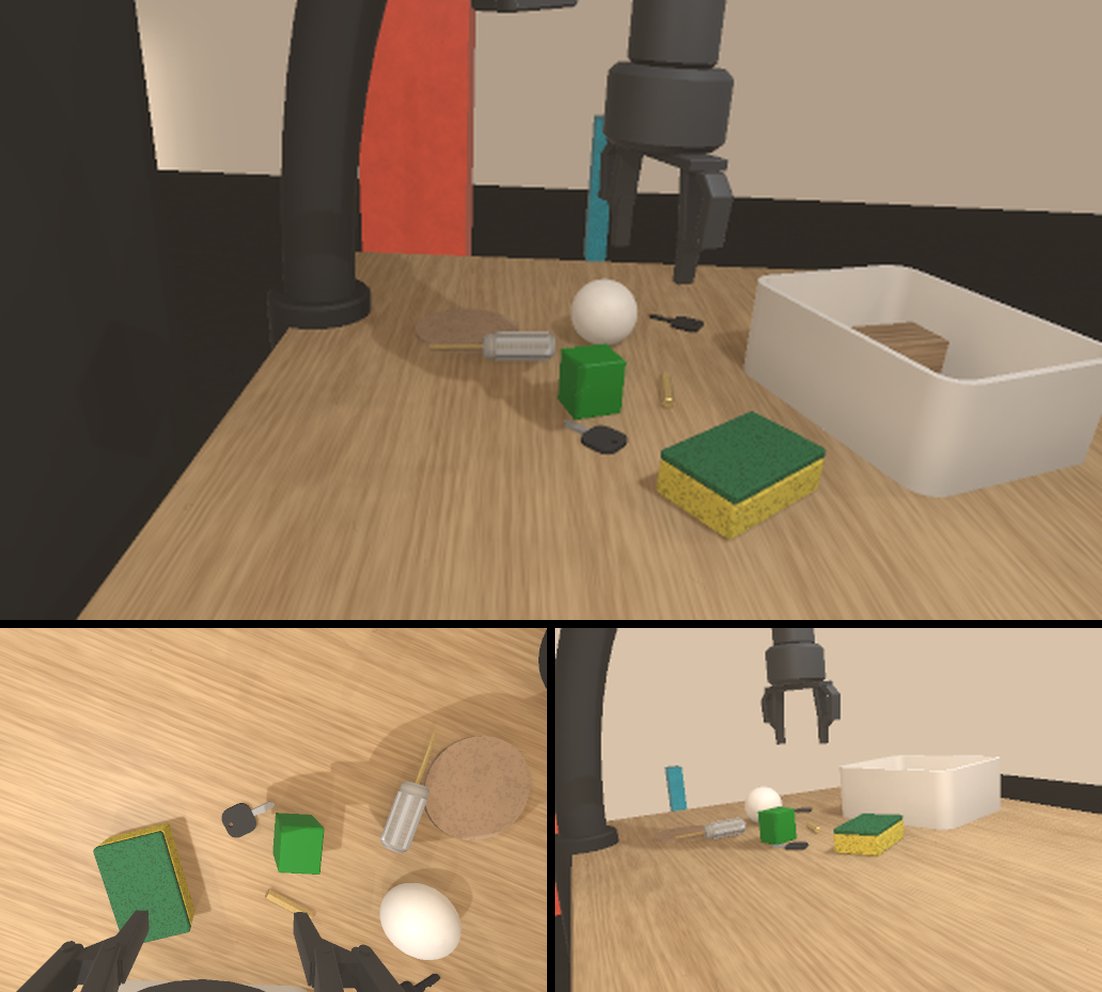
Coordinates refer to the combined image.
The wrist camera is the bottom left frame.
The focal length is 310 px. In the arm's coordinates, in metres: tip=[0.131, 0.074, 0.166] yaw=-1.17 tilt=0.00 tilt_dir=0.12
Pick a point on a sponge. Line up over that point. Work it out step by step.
Sponge: pixel (147, 880)
Where the gripper would land: (228, 835)
Gap right in the image ≈ -0.064 m
Gap up in the image ≈ -0.027 m
Image right, in the arm's axes = (cos(yaw), sin(yaw)) = (cos(-1.17), sin(-1.17)) = (0.390, -0.921)
Image up, in the arm's axes = (-sin(yaw), cos(yaw)) = (0.921, 0.390)
Move = gap right × image right + gap up × image up = -0.064 × (0.390, -0.921) + (-0.027) × (0.921, 0.390) = (-0.050, 0.048) m
Target = tip + move = (0.131, 0.074) + (-0.050, 0.048) = (0.081, 0.122) m
Distance to move = √((-0.050)² + 0.048²) = 0.069 m
Lined up already (within 0.02 m)? 0.069 ≥ 0.02, so no
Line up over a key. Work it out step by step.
Key: pixel (243, 818)
Where the gripper would land: (228, 835)
Gap right in the image ≈ 0.011 m
Gap up in the image ≈ 0.017 m
Image right, in the arm's axes = (cos(yaw), sin(yaw)) = (cos(-1.17), sin(-1.17)) = (0.390, -0.921)
Image up, in the arm's axes = (-sin(yaw), cos(yaw)) = (0.921, 0.390)
Move = gap right × image right + gap up × image up = 0.011 × (0.390, -0.921) + 0.017 × (0.921, 0.390) = (0.020, -0.004) m
Target = tip + move = (0.131, 0.074) + (0.020, -0.004) = (0.151, 0.070) m
Distance to move = √(0.020² + (-0.004)²) = 0.02040 m
Lined up already (within 0.02 m)? 0.02040 ≥ 0.02, so no
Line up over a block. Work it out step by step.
Block: pixel (297, 844)
Where the gripper would land: (228, 835)
Gap right in the image ≈ 0.051 m
Gap up in the image ≈ 0.009 m (as if seen from straight overhead; perspective puts the point's pixel below the landing spot)
Image right, in the arm's axes = (cos(yaw), sin(yaw)) = (cos(-1.17), sin(-1.17)) = (0.390, -0.921)
Image up, in the arm's axes = (-sin(yaw), cos(yaw)) = (0.921, 0.390)
Move = gap right × image right + gap up × image up = 0.051 × (0.390, -0.921) + 0.009 × (0.921, 0.390) = (0.028, -0.043) m
Target = tip + move = (0.131, 0.074) + (0.028, -0.043) = (0.159, 0.031) m
Distance to move = √(0.028² + (-0.043)²) = 0.051 m
Lined up already (within 0.02 m)? 0.051 ≥ 0.02, so no
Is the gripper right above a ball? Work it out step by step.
Ball: pixel (420, 920)
Where the gripper would land: (228, 835)
Gap right in the image ≈ 0.143 m
Gap up in the image ≈ -0.045 m
Image right, in the arm's axes = (cos(yaw), sin(yaw)) = (cos(-1.17), sin(-1.17)) = (0.390, -0.921)
Image up, in the arm's axes = (-sin(yaw), cos(yaw)) = (0.921, 0.390)
Move = gap right × image right + gap up × image up = 0.143 × (0.390, -0.921) + (-0.045) × (0.921, 0.390) = (0.014, -0.149) m
Target = tip + move = (0.131, 0.074) + (0.014, -0.149) = (0.145, -0.075) m
Distance to move = √(0.014² + (-0.149)²) = 0.150 m
Lined up (within 0.02 m)? 0.150 ≥ 0.02, so no
